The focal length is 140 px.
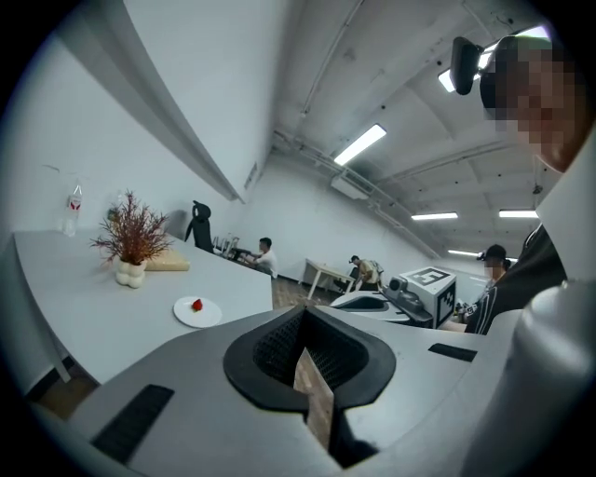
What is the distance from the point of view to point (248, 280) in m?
0.81

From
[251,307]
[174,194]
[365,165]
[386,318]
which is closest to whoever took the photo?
[386,318]

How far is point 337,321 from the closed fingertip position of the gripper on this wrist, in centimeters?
3.3

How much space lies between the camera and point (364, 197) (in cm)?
345.9

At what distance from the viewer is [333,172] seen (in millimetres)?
3601

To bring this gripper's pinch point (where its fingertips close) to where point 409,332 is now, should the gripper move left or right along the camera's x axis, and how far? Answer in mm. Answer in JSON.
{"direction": "right", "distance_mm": 51}

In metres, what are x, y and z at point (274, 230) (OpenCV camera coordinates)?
(-0.662, -0.175, 3.490)

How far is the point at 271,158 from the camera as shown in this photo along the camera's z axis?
130.36 inches

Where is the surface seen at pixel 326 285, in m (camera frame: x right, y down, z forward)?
(0.755, 1.411, 3.976)

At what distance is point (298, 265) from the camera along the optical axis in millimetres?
3716

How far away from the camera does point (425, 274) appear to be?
17.6 centimetres

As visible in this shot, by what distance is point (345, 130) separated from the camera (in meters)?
2.13

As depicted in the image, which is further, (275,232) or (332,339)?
(275,232)

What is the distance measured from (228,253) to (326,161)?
2938 mm

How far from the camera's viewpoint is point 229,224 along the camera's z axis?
9.710 ft

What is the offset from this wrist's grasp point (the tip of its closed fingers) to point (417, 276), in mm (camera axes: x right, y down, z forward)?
(176, 8, 70)

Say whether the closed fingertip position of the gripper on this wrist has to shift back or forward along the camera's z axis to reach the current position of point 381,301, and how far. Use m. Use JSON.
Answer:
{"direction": "forward", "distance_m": 0.077}

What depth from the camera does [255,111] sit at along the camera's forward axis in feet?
4.22

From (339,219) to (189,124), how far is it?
3754 millimetres

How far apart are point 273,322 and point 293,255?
3.61 metres

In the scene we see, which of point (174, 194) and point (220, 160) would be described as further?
point (220, 160)

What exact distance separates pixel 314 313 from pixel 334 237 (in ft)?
12.84

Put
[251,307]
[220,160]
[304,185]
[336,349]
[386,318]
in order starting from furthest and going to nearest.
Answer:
[304,185] → [220,160] → [251,307] → [386,318] → [336,349]

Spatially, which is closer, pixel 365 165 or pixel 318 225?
pixel 365 165

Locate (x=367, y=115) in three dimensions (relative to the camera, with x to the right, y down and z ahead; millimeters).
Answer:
(1040, -1900, 1669)

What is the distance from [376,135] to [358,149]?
428 mm

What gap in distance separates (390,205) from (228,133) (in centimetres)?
367.4
